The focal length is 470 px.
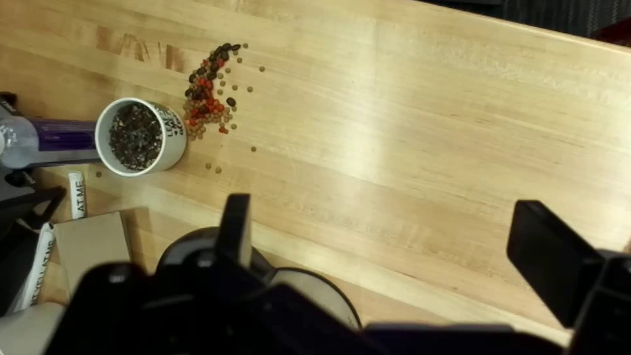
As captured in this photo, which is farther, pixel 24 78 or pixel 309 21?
pixel 24 78

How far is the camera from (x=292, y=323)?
0.086m

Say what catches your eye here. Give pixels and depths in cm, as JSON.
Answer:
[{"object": "white cup", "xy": [172, 140], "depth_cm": 48.3}, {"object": "bottle", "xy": [63, 137], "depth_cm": 44.1}]

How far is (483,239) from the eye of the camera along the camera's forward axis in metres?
0.471

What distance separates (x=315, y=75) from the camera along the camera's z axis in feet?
1.606

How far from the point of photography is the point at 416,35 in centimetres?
46.7

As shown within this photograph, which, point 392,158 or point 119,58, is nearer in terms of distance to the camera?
point 392,158

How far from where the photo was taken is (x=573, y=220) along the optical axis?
45.4 cm

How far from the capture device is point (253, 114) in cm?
50.6

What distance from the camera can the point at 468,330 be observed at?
97 mm

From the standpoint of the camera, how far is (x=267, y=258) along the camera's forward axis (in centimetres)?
51.6

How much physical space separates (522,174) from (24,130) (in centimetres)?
45.3

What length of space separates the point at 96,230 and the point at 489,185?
1.374 feet

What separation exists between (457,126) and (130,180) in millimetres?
364

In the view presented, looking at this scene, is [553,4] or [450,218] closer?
[450,218]

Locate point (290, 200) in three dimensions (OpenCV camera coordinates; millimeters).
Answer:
(-27, 25, 506)

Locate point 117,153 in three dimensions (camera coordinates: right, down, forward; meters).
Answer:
(-0.213, -0.026, 0.501)
